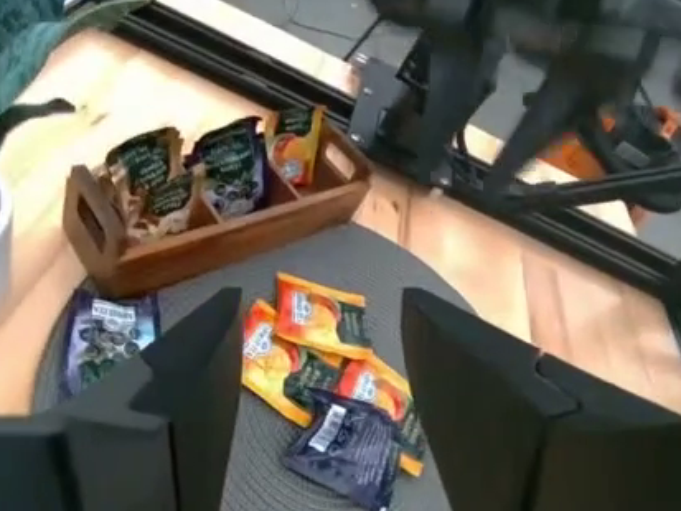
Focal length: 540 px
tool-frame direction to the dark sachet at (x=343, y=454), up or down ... down
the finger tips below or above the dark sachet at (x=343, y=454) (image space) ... above
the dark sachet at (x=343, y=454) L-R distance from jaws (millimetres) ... 32 to the right
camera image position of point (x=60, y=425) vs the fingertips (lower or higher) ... lower
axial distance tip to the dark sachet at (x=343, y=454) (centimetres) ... 17.1
